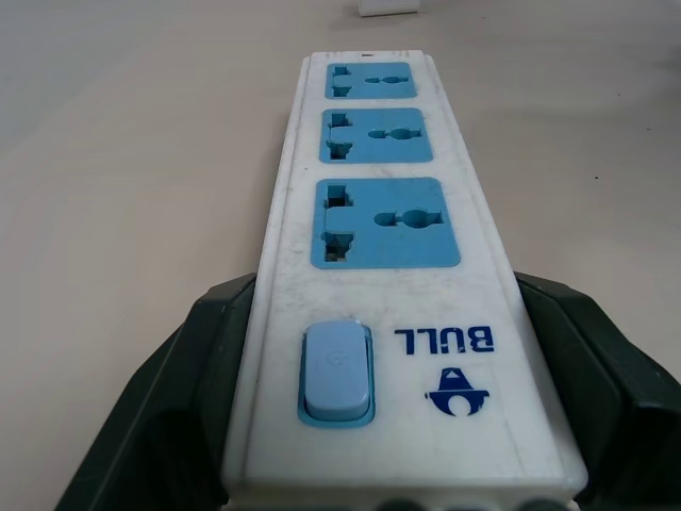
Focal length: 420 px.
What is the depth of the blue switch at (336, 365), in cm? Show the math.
True size ≈ 1.8 cm
Opposite edges: (336, 320), (336, 426)
Size in pixels = 426 − 320 = 106 px
Depth = focal length × true size ÷ size in pixels = 420 × 1.8 ÷ 106 = 7.1 cm
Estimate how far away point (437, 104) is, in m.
0.145
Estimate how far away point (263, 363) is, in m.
0.074
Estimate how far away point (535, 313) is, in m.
0.081
